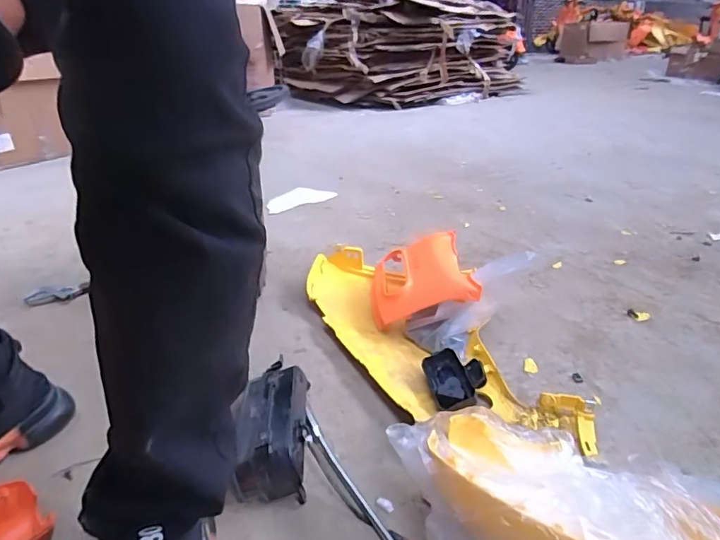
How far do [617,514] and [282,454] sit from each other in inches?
12.77

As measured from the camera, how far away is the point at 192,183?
0.28 m

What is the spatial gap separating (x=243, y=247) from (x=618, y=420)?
1.803ft

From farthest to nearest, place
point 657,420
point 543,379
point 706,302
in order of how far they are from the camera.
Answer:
point 706,302 > point 543,379 > point 657,420

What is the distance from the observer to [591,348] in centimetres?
75.9

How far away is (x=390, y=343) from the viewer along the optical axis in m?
0.78

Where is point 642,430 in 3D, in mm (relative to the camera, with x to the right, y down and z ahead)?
(357, 203, 585)

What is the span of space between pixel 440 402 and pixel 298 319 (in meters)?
0.32

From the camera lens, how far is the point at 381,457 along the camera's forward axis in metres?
0.58

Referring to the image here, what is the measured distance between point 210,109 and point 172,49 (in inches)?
1.26

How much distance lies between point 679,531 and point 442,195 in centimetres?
114.6

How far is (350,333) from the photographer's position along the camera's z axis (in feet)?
2.57

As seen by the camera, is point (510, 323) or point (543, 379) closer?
point (543, 379)

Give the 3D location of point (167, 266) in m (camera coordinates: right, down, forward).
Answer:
(-0.115, -0.002, 0.294)

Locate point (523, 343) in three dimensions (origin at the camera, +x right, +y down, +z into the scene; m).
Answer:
(0.270, 0.122, 0.774)

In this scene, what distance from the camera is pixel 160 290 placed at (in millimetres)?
302

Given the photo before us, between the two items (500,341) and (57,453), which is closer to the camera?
(57,453)

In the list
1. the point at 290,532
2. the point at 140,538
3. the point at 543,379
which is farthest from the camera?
the point at 543,379

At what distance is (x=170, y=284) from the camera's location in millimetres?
298

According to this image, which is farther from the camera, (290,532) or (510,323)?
(510,323)

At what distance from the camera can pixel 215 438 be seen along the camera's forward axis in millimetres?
398

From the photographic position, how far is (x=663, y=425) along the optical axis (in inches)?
23.60

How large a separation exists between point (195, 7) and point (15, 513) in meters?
0.51
